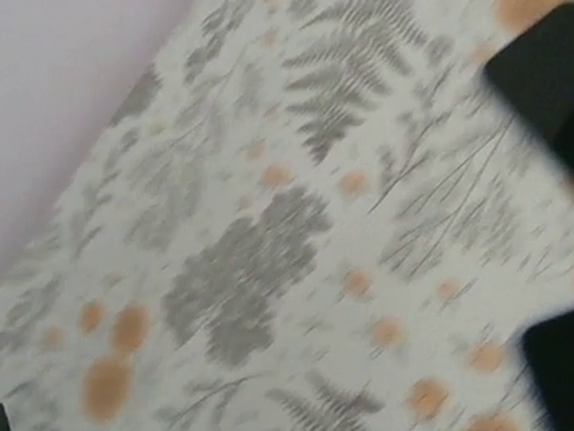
Q: What's the distance from my viewpoint to the spot at pixel (x=101, y=296)? Answer in a sentence.
A: The distance between the lens and the spot at pixel (x=101, y=296) is 19.8 in.
Q: 20 in: is the spot at pixel (x=476, y=250) farther than that from the camera?
A: No
Q: For this photo, is the spot at pixel (x=116, y=137) or the spot at pixel (x=260, y=160) closer to the camera? Answer in a sentence.
A: Comparing how far the spot at pixel (x=116, y=137) and the spot at pixel (x=260, y=160) are from the camera, the nearer is the spot at pixel (x=260, y=160).
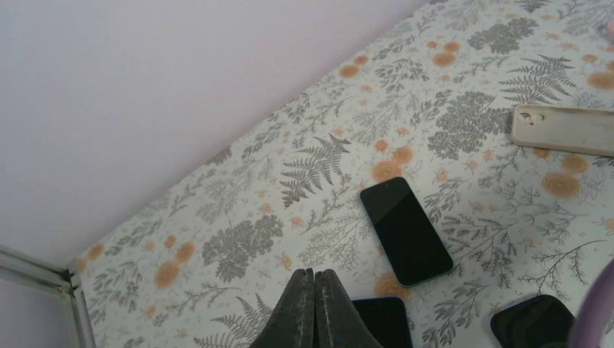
Q: What's the distance from my viewpoint to the spot at pixel (x=295, y=312)? Answer in a sentence.
A: The distance between the lens and the spot at pixel (x=295, y=312) is 2.6 in.
Q: 27 in: is the spot at pixel (x=200, y=246) farther than that from the camera?
A: No
Q: For this photo, is the spot at pixel (x=361, y=59) or the spot at pixel (x=238, y=279) closer to the camera? Answer in a sentence.
A: Comparing how far the spot at pixel (x=361, y=59) and the spot at pixel (x=238, y=279) are from the camera, the nearer is the spot at pixel (x=238, y=279).
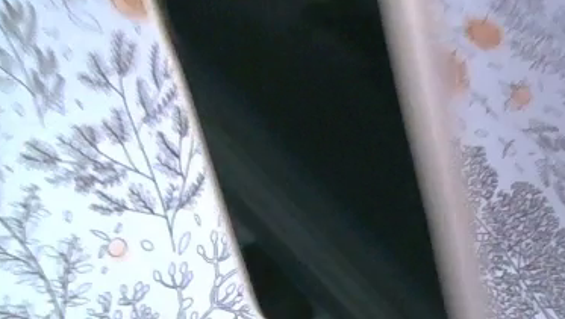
Q: What's the distance from my viewpoint to the spot at pixel (x=314, y=239)? Answer in a sentence.
A: The distance between the lens and the spot at pixel (x=314, y=239) is 5.9 in.
Q: 8 in: is the spot at pixel (x=246, y=74) farther than that from the camera?
A: No
Q: For this photo, is the spot at pixel (x=385, y=247) or the spot at pixel (x=58, y=156) closer to the camera? Answer in a sentence.
A: Comparing how far the spot at pixel (x=385, y=247) and the spot at pixel (x=58, y=156) are from the camera, the nearer is the spot at pixel (x=385, y=247).
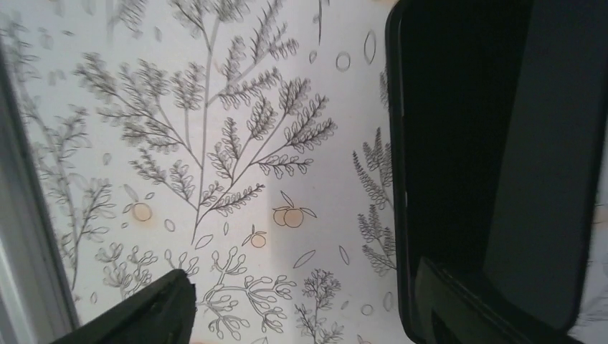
Q: What's the distance from my viewpoint to the spot at pixel (x=232, y=27)? Answer in a sentence.
A: The distance between the lens and the spot at pixel (x=232, y=27) is 4.6 in.
Q: 2.3 in: is the spot at pixel (x=447, y=179) farther than that from the camera?
A: Yes
